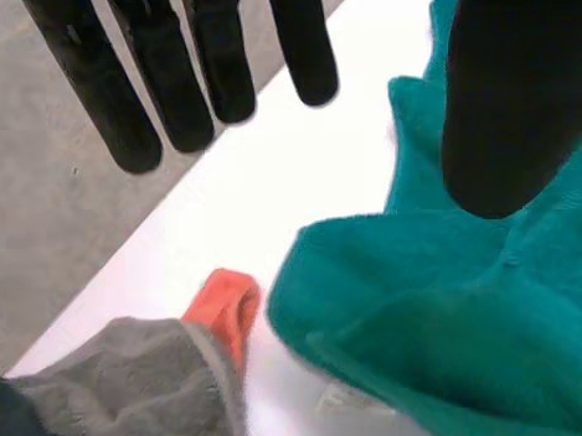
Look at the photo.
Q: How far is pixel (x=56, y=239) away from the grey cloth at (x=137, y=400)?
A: 15.4 inches
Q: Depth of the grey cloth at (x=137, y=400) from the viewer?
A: 11.1 inches
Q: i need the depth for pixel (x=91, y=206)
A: 24.4 inches
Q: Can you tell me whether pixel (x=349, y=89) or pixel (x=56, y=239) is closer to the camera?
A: pixel (x=349, y=89)
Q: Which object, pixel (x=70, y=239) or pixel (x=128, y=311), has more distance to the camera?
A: pixel (x=70, y=239)
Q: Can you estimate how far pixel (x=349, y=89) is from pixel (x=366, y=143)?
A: 4.5 inches
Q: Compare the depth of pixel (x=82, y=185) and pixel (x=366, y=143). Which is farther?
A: pixel (x=82, y=185)
